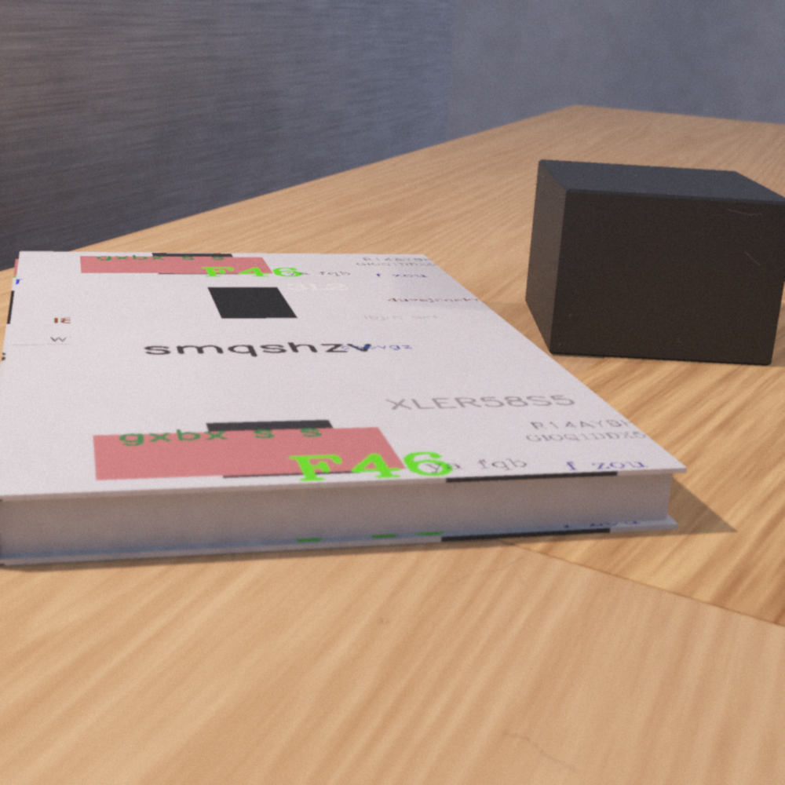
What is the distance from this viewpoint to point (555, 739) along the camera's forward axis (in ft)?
0.533

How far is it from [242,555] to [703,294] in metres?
0.170

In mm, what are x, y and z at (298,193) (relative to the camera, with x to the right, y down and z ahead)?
(-42, -89, 556)

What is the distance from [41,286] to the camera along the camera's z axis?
0.320m

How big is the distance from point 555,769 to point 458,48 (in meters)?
2.915

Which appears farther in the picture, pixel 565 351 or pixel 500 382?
pixel 565 351

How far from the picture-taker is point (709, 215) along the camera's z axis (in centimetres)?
32.2

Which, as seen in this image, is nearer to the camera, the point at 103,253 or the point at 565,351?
the point at 565,351

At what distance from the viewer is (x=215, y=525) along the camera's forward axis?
0.208m

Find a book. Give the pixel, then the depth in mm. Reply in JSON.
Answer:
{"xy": [292, 413], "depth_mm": 240}

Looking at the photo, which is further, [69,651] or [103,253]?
[103,253]

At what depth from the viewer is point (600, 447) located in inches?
9.14

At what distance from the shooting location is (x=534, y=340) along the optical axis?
347 mm

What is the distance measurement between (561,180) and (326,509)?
155mm

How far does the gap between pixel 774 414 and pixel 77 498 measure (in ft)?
0.563

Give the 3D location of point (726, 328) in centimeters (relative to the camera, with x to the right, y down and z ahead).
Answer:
(8.9, -1.7, 33.1)

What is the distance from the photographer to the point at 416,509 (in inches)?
8.51

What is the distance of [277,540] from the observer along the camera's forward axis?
0.694ft
